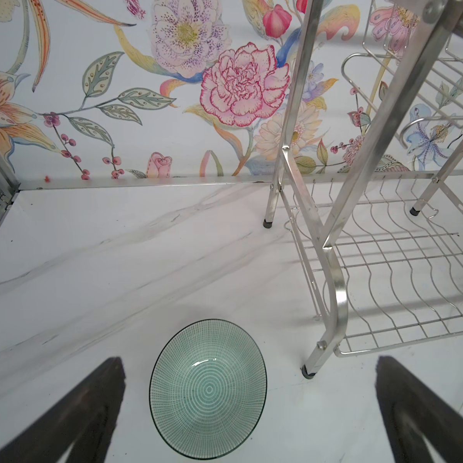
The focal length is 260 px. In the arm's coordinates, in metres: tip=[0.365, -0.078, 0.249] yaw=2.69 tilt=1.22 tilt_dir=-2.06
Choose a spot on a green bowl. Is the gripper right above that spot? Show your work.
Green bowl: at (209, 375)
Spot straight below the gripper: (229, 439)
Offset right in the image ≈ -0.024 m
Offset up in the image ≈ 0.057 m
Image right, in the arm's axes = (cos(yaw), sin(yaw)) = (cos(2.69), sin(2.69)) = (-0.900, 0.436)
Image up, in the arm's axes = (-sin(yaw), cos(yaw)) = (-0.436, -0.900)
Move = offset right × image right + offset up × image up = -0.024 × (-0.900, 0.436) + 0.057 × (-0.436, -0.900) = (-0.003, -0.062) m
Target = tip + move = (0.365, -0.078) + (-0.003, -0.062) = (0.362, -0.140) m
Distance to move = √((-0.003)² + (-0.062)²) = 0.062 m
Lined up (within 0.02 m)? 0.062 ≥ 0.02, so no
